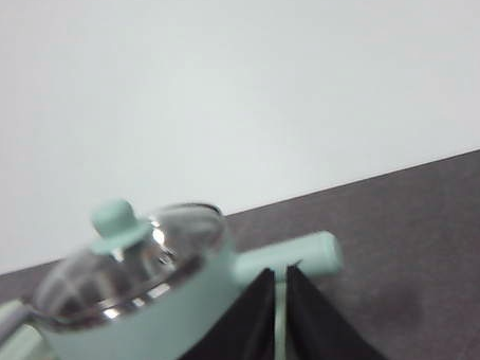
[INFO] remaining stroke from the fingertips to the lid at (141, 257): 22.2 centimeters
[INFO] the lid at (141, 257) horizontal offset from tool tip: left by 10.9 centimeters
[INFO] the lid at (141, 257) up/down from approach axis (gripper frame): down by 13.0 centimeters
